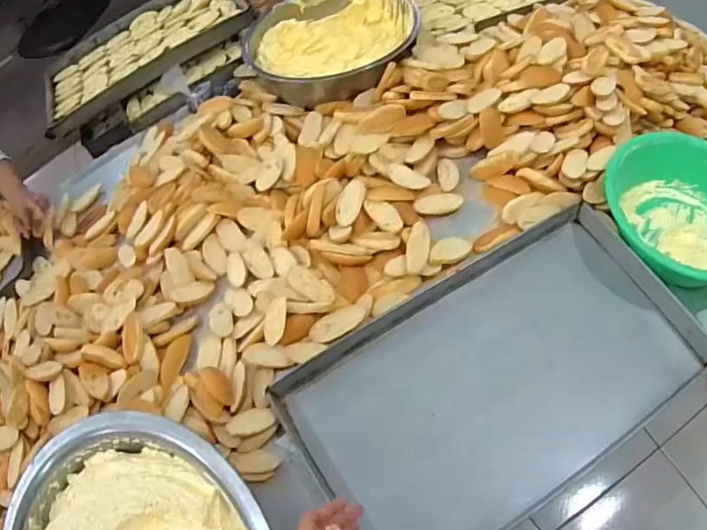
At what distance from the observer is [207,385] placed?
2.618 feet

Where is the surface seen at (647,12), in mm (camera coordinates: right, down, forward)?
(610, -590, 967)

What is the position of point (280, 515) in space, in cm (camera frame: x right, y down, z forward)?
(-11.7, 34.3, 69.2)

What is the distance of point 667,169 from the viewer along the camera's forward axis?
32.30 inches

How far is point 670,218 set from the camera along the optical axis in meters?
0.848

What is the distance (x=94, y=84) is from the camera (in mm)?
1330

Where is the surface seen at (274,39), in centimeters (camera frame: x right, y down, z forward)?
(-20.1, -51.2, 114.4)

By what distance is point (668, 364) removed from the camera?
72.9 centimetres

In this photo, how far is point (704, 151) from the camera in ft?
2.648

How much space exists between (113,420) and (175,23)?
1164 millimetres

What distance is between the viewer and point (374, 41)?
1.079m

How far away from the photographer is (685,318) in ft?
2.432

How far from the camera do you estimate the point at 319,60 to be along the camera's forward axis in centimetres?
106.3
